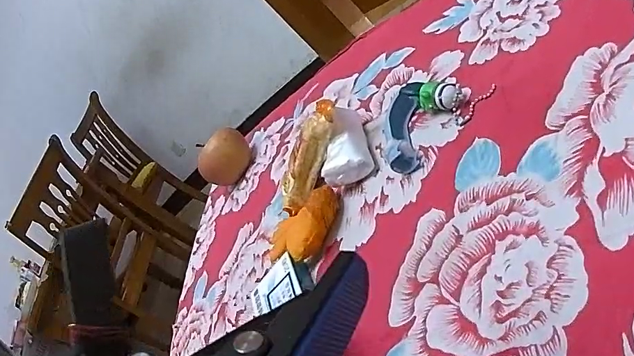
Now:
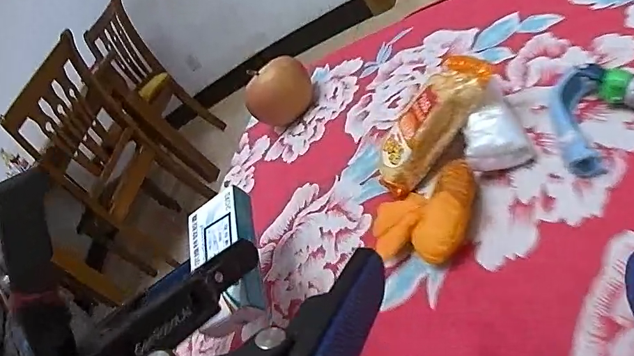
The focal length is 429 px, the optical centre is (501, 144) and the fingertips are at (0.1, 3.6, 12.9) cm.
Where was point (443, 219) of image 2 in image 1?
[301, 228]
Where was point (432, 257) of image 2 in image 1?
[297, 257]
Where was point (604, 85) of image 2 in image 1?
[420, 98]
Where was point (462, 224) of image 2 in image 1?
[317, 229]
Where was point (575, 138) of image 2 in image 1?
[392, 145]
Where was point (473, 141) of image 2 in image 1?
[326, 165]
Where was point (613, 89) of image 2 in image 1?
[425, 99]
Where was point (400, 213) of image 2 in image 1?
[289, 227]
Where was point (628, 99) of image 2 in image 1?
[439, 104]
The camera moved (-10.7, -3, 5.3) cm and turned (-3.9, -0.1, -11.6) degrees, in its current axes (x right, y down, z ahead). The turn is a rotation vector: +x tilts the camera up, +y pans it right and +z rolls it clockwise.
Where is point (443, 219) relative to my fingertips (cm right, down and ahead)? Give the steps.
In image 1: (301, 228)
Lens distortion: too large to triangulate
Estimated depth ≈ 21.5 cm
Right of the camera ≈ -3.0 cm
Down from the camera ≈ 3.9 cm
From the fingertips = (right, down, depth) - fingertips = (-3.0, 3.9, 21.5) - (0.1, 3.6, 12.9) = (-3.1, 0.3, 8.6) cm
Between the fingers? no
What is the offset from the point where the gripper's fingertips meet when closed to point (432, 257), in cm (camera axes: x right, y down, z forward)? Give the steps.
In image 1: (297, 257)
Lens distortion: too large to triangulate
Estimated depth ≈ 21.2 cm
Right of the camera ≈ -3.5 cm
Down from the camera ≈ 5.8 cm
From the fingertips = (right, down, depth) - fingertips = (-3.5, 5.8, 21.2) - (0.1, 3.6, 12.9) = (-3.6, 2.2, 8.3) cm
Between the fingers? no
